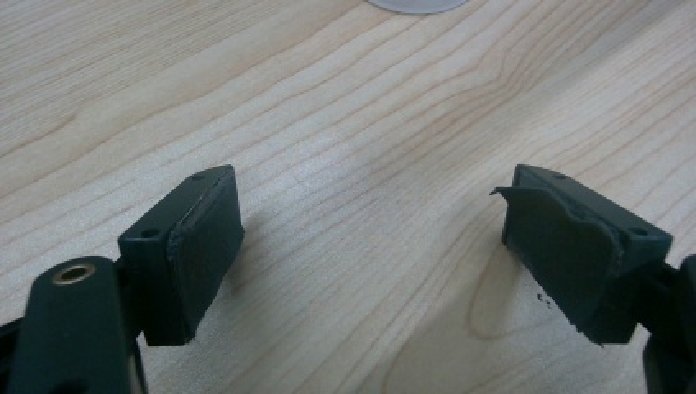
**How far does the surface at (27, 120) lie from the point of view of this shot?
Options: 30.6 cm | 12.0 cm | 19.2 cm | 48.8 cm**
12.0 cm

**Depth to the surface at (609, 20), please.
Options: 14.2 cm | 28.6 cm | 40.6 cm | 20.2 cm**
14.2 cm

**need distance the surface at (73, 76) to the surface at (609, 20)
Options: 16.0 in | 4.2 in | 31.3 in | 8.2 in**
8.2 in

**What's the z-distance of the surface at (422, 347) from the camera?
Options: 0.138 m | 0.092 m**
0.092 m

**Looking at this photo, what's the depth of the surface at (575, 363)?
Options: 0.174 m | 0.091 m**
0.091 m

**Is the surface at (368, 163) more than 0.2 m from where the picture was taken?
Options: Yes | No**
No

